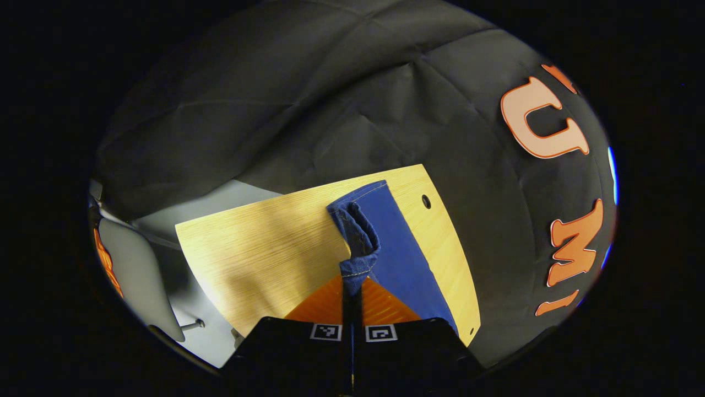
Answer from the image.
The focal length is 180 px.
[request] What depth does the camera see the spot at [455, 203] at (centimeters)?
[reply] About 67 cm.
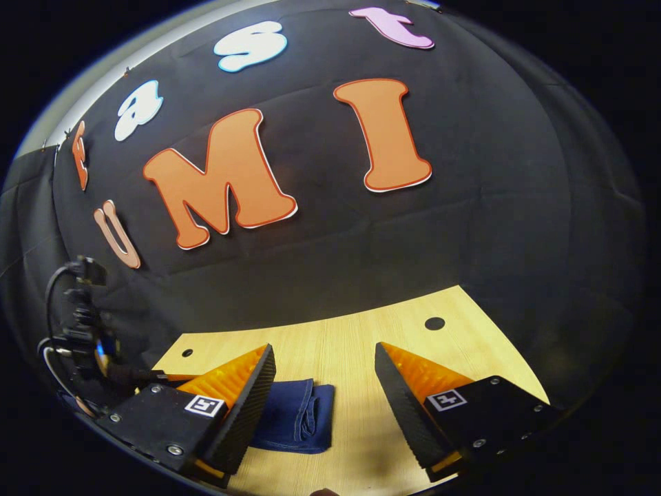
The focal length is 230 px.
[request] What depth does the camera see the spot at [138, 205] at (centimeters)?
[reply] About 48 cm.
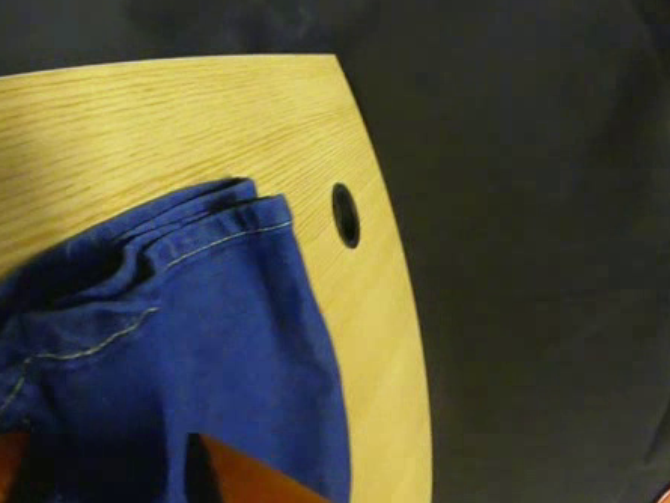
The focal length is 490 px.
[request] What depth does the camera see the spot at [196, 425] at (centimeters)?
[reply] About 17 cm.
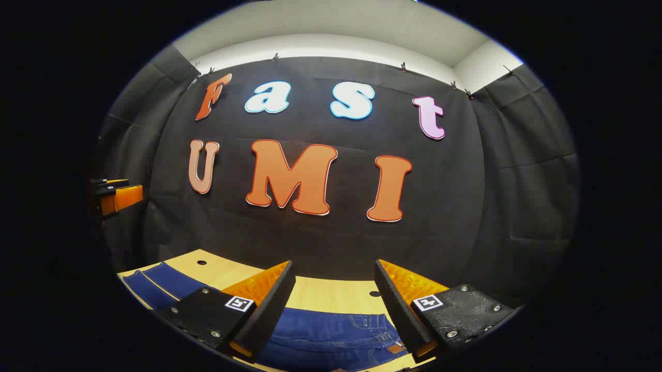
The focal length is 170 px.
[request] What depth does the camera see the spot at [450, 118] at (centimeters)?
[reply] About 69 cm.
